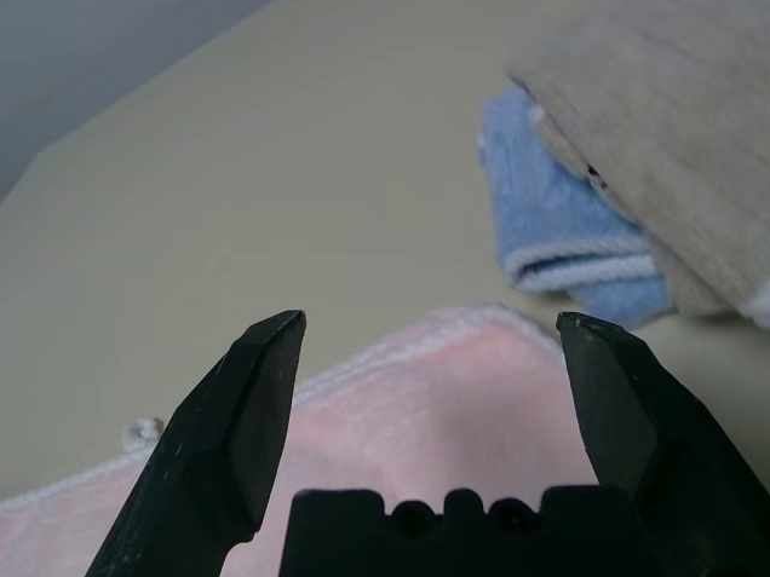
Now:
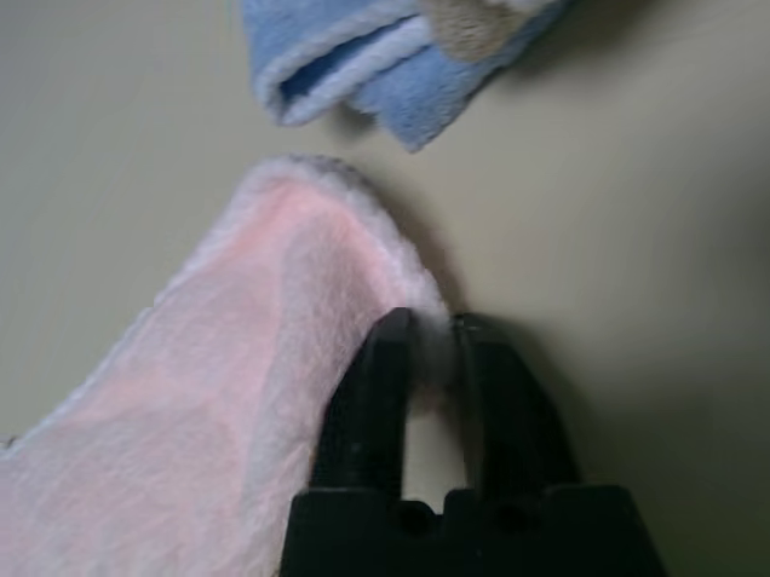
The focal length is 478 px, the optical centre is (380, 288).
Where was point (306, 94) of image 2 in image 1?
[538, 276]
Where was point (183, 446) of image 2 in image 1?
hidden
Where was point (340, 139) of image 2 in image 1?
[534, 300]
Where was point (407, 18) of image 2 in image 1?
[634, 254]
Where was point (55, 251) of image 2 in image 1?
[232, 278]
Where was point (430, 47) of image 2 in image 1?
[644, 279]
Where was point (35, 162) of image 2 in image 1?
[223, 194]
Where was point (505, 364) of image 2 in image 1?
on the gripper
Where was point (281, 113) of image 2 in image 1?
[516, 281]
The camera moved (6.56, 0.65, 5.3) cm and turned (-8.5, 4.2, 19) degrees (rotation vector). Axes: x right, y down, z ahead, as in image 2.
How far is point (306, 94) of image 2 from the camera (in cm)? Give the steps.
Same point in image 1: (538, 276)
Lens distortion: small
Without the rotation = (538, 276) rotated by (8.5, -4.2, -19) degrees = (479, 161)
Shift in x = 479 - 306 = 173 px
Pixels from centre = 479 - 380 = 99 px
Depth = (focal length × move right - pixels from centre × move ahead) / shift = (478 × 6.56 - 99 × 5.3) / 173 = (3135.68 - 524.7) / 173 = 2610.98 / 173 = 15.1 cm
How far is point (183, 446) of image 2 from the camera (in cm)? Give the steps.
Same point in image 1: hidden, so can't triangulate
Depth ≈ 15.4 cm
